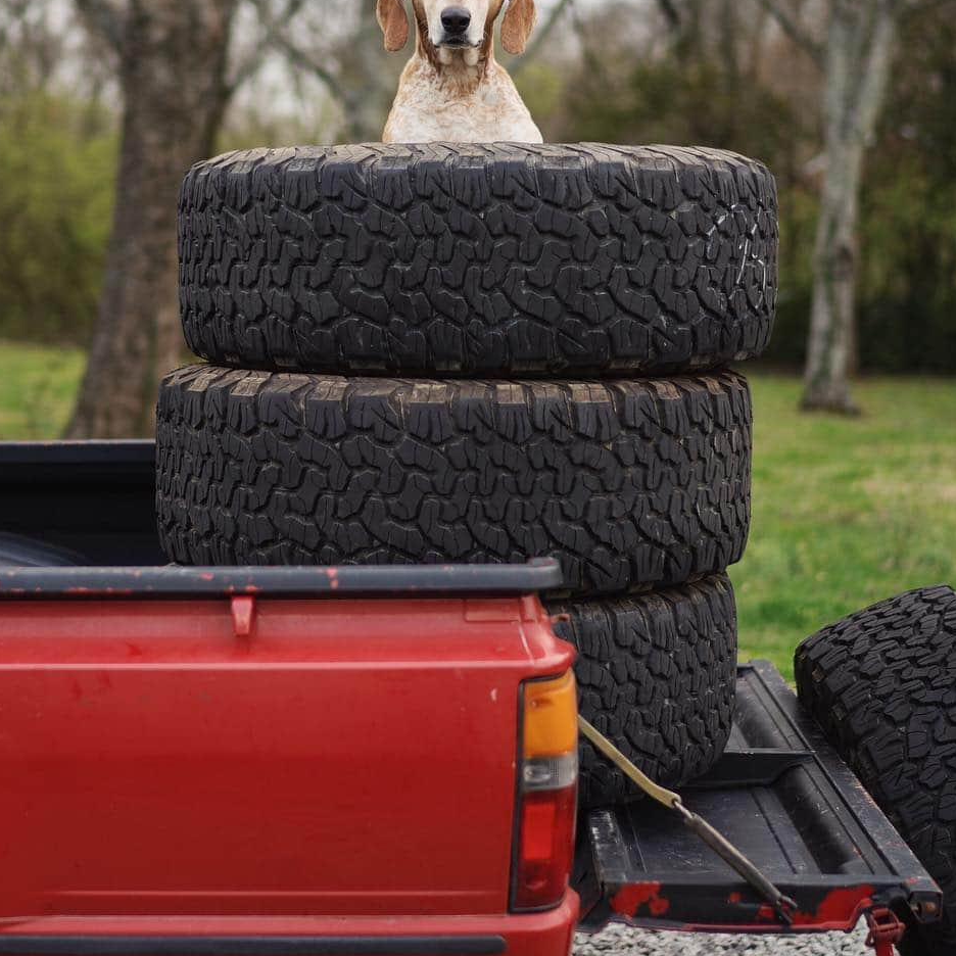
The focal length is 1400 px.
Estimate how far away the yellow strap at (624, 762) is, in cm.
215.4
